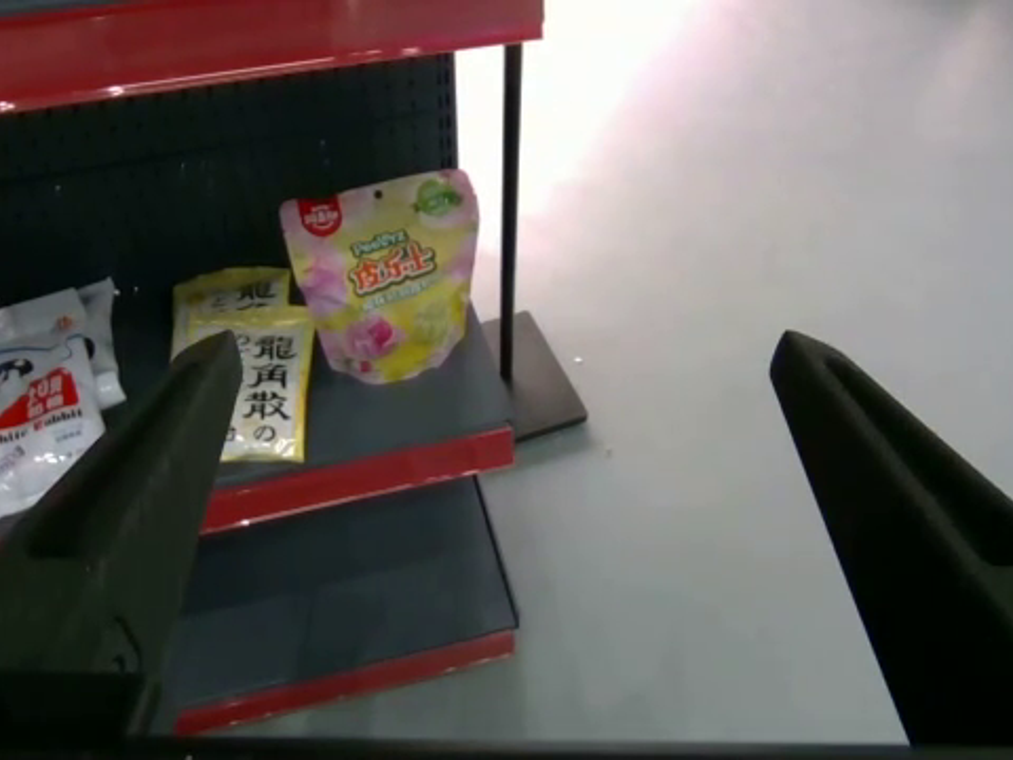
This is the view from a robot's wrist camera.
How wide must the gripper open to fit around the pink-yellow snack pouch @ (378, 239)? A rough figure will do. Use a full sentence.
In reality, the pink-yellow snack pouch @ (378, 239) is 160 mm wide.
What's the depth of the pink-yellow snack pouch @ (378, 239) in this frame? A rough figure will do. Use a full sentence.
From where the picture was taken, the pink-yellow snack pouch @ (378, 239) is about 616 mm away.
